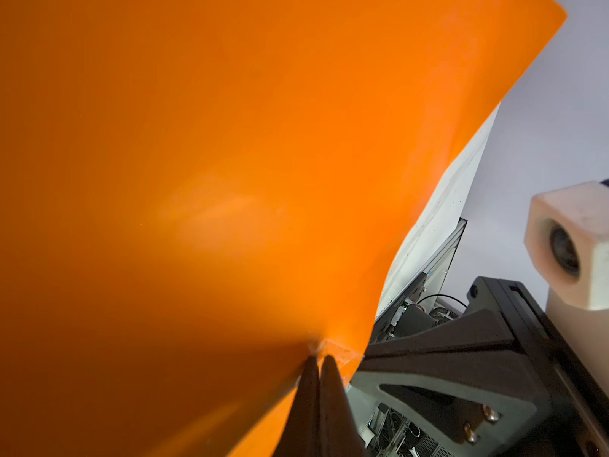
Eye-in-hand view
Input: Does point x=447, y=343 or point x=380, y=152 sit farther from the camera? Reply in plain English.
Output: Looking at point x=447, y=343 and point x=380, y=152, the one further back is point x=447, y=343.
Input: is point x=466, y=349 more distant from the lens than point x=605, y=186
Output: Yes.
Input: Farther one, point x=487, y=234 or point x=602, y=379? Reply in plain English.
Output: Looking at point x=487, y=234 and point x=602, y=379, the one further back is point x=487, y=234.
Input: camera to point x=296, y=431 distance pls
[cm] Reply in plain English.
Output: The z-distance from the camera to point x=296, y=431 is 6.4cm.
Input: If I drew a straight line from point x=487, y=234 to point x=380, y=152, how long would it be? [cm] Reply in plain English.
Output: The Euclidean distance from point x=487, y=234 to point x=380, y=152 measures 66.3cm.
Input: Judging from the image, how far is point x=466, y=349 from point x=296, y=431? [cm] Reply in plain English.
Output: The actual distance between point x=466, y=349 and point x=296, y=431 is close to 10.1cm.
Input: Straight-line distance, point x=602, y=379 to point x=605, y=186? [cm] Reply in plain English.
Output: Measured point to point, point x=602, y=379 and point x=605, y=186 are 7.7cm apart.
